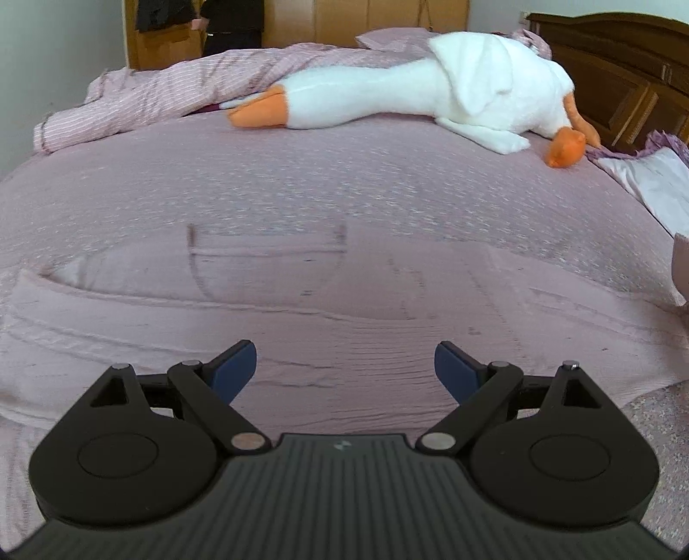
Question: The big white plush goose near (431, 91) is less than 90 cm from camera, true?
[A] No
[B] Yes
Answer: B

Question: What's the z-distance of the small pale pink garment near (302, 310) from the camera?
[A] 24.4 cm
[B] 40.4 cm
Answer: A

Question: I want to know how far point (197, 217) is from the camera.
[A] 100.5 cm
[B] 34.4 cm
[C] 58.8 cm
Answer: B

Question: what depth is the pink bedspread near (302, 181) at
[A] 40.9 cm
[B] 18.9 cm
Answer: A

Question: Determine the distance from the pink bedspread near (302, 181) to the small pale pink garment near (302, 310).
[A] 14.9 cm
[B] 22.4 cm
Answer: B

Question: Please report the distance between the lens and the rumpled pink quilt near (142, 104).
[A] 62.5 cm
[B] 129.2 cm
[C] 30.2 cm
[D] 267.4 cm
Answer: A

